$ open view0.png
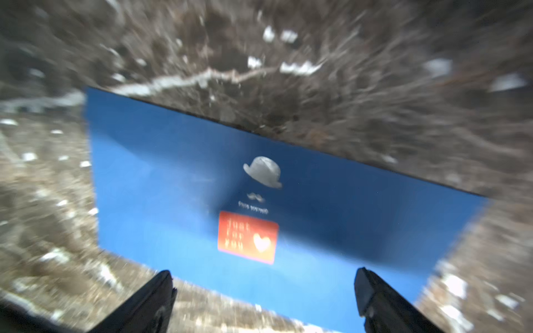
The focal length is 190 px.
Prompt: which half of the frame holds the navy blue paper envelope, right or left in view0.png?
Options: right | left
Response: left

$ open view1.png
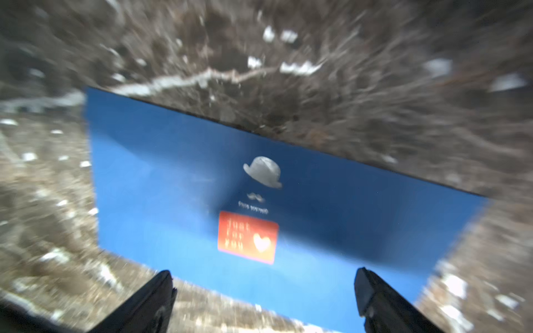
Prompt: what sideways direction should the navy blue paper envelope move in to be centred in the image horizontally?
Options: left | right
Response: right

